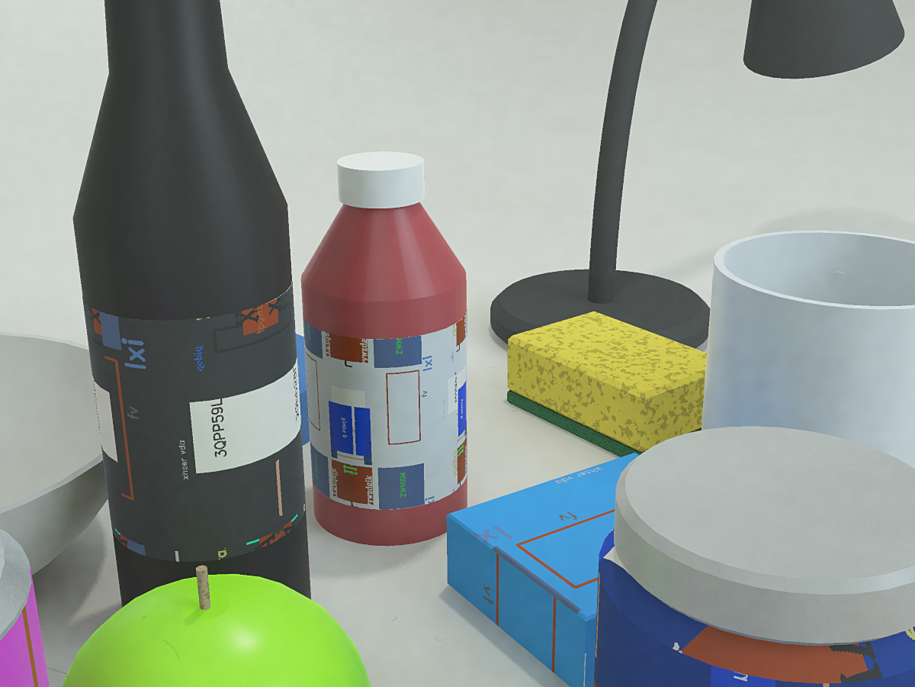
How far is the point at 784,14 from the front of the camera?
2.134 feet

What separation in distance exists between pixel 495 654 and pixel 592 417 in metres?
0.156

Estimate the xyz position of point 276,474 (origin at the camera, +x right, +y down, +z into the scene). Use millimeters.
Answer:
(-54, 39, 353)

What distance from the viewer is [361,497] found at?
428 mm

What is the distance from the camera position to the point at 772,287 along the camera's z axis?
46.0cm

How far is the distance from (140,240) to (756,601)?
0.181 m

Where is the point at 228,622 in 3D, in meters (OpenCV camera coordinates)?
(-0.052, 0.063, 0.269)

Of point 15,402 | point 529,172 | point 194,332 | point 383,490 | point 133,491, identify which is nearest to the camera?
point 194,332

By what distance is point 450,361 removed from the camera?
420 millimetres

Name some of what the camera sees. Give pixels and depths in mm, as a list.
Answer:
- bottle [386, 360]: 408 mm

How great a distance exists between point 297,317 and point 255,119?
0.606 meters

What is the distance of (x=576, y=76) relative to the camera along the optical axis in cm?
146.6

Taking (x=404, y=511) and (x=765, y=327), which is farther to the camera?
(x=404, y=511)

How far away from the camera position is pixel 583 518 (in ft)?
1.296

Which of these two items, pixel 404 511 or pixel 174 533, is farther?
pixel 404 511

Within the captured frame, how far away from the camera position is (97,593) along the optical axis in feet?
1.332

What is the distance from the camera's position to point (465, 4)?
92.04 inches

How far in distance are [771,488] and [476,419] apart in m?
0.279
